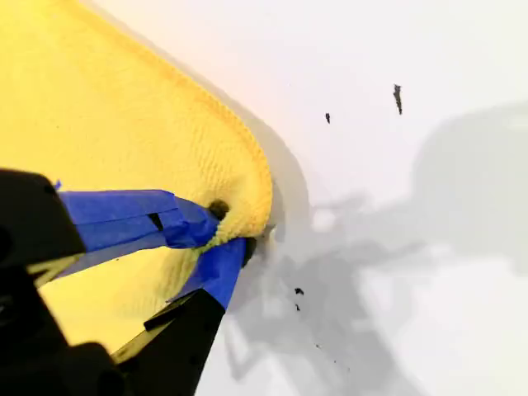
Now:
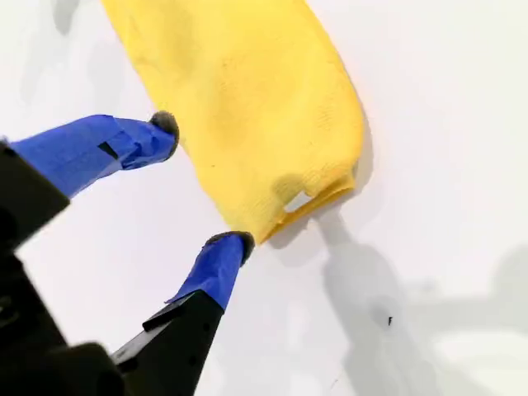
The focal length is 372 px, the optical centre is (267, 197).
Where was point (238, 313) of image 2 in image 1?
out of view
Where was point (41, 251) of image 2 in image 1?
out of view
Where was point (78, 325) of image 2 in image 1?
out of view
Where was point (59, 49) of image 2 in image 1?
out of view
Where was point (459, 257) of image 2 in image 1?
out of view
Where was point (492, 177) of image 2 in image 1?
out of view
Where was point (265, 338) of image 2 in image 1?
out of view
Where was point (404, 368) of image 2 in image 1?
out of view
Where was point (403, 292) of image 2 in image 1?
out of view
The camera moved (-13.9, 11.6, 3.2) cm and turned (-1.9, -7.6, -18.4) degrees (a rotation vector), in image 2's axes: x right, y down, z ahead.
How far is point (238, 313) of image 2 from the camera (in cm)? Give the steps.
Same point in image 1: out of view, so can't triangulate
Depth ≈ 26.0 cm
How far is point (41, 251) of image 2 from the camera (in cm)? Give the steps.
Same point in image 1: out of view, so can't triangulate
Depth ≈ 40.3 cm
